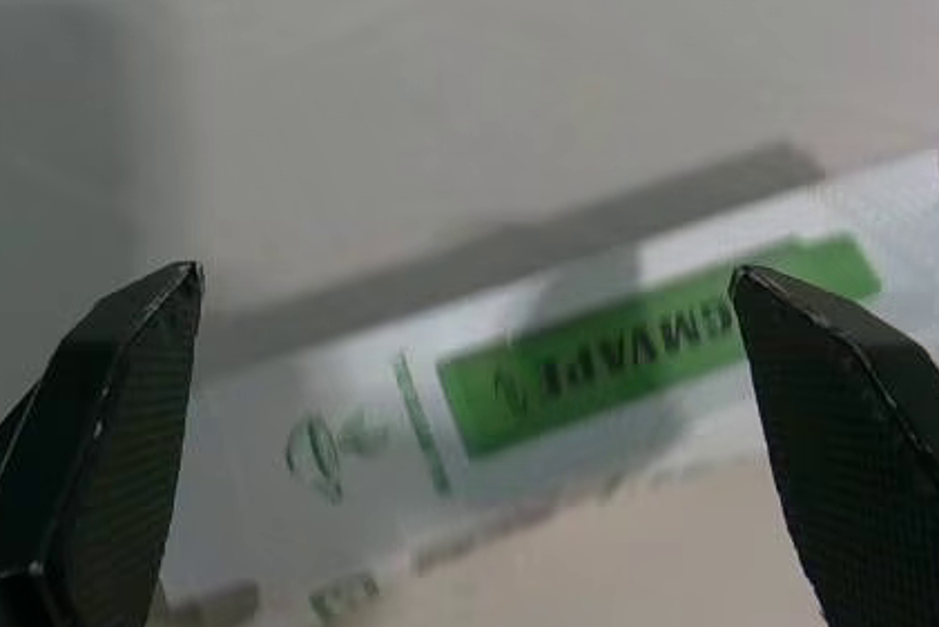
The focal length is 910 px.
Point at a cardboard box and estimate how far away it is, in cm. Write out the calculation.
Pixel: (364, 458)
Edges: (516, 283), (594, 494)
Size in the image = sqrt((594 - 516)**2 + (494 - 283)**2) = 225 px
Actual size ~ 3.1 cm
Distance = focal length * actual size / size in the image = 910 * 3.1 / 225 = 12.5 cm
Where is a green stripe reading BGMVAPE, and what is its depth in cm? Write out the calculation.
Pixel: (514, 391)
Edges: (645, 292), (678, 382)
Size in the image = sqrt((678 - 645)**2 + (382 - 292)**2) = 96 px
Actual size ~ 1.4 cm
Distance = focal length * actual size / size in the image = 910 * 1.4 / 96 = 13.3 cm
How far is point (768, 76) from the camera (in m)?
0.19
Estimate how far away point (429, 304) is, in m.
0.16
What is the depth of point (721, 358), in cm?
13.4
